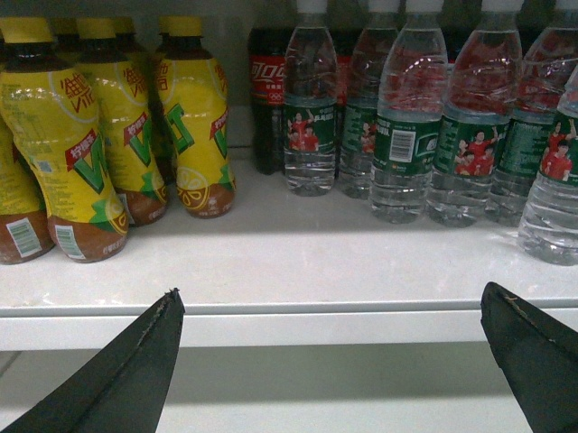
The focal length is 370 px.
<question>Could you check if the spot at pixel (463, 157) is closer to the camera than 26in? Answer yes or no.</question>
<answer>yes</answer>
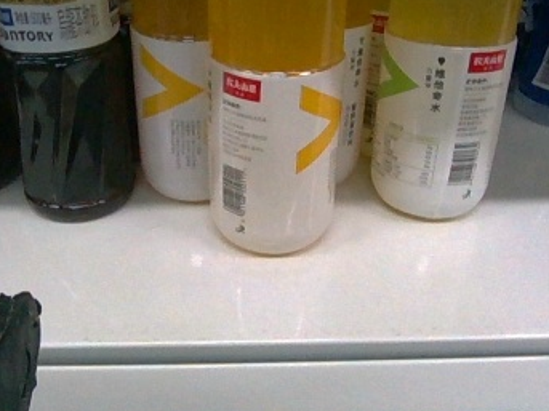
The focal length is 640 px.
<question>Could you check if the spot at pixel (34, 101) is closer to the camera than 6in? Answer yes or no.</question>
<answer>no</answer>
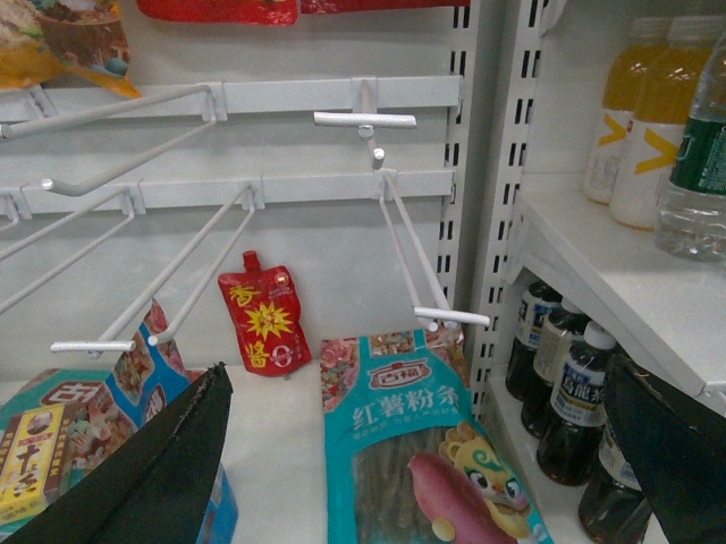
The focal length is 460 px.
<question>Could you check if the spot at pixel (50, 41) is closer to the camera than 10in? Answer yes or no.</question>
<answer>no</answer>
